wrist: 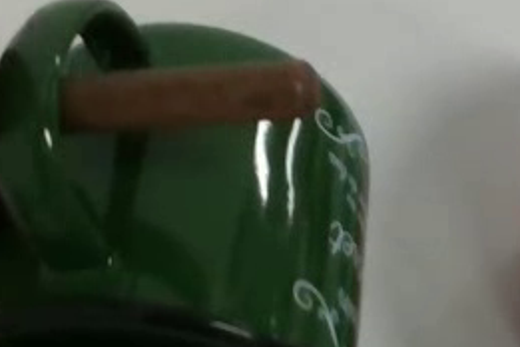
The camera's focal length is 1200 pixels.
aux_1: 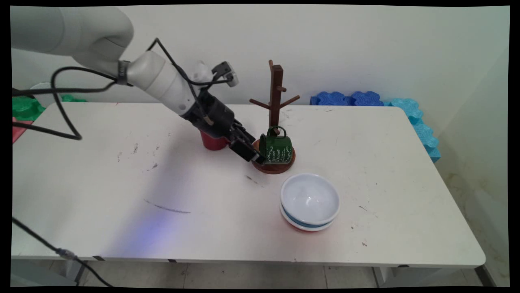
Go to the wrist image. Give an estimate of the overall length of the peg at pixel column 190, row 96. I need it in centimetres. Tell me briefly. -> 4.4cm or so.
